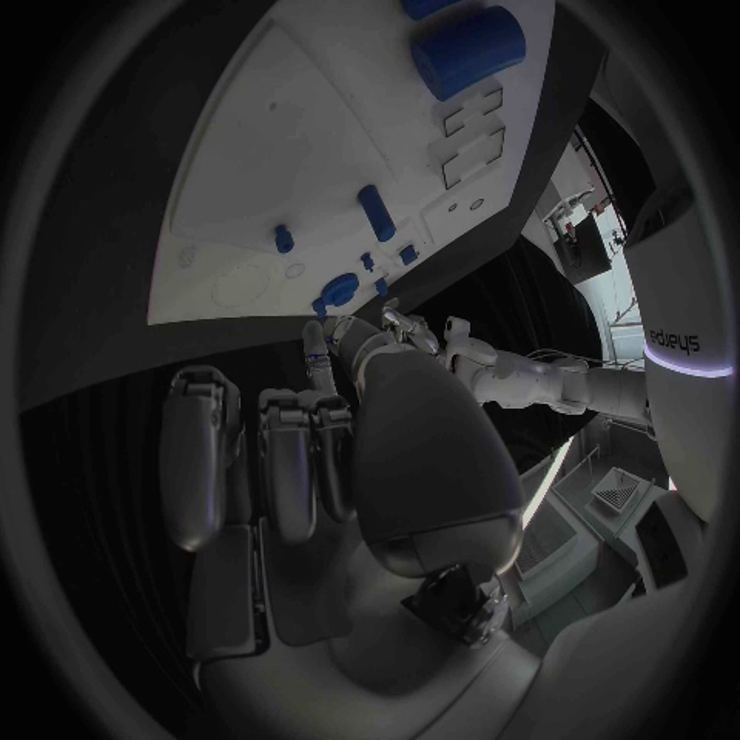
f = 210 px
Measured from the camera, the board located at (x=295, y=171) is 104 millimeters away.
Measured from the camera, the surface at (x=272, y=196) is 110 millimeters away.
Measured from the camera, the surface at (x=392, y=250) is 281 millimeters away.
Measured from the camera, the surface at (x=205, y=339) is 225 millimeters away.
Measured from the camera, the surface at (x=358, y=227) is 189 millimeters away.
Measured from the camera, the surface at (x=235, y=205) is 100 millimeters away.
